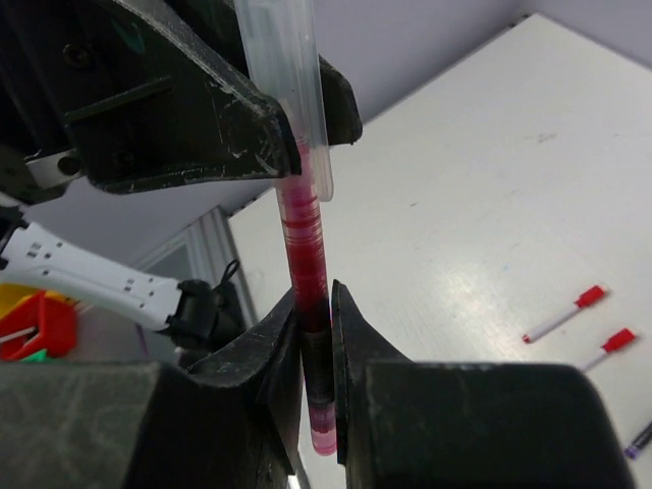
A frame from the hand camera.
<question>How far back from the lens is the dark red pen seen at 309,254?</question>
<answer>0.097 metres.</answer>
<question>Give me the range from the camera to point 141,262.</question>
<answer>0.851 metres.</answer>
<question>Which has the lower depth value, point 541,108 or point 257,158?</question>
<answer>Point 257,158.</answer>
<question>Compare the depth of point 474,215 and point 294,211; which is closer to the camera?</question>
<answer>Point 294,211.</answer>
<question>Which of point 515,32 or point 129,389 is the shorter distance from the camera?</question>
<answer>Point 129,389.</answer>
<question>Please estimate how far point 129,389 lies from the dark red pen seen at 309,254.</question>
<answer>0.066 metres.</answer>
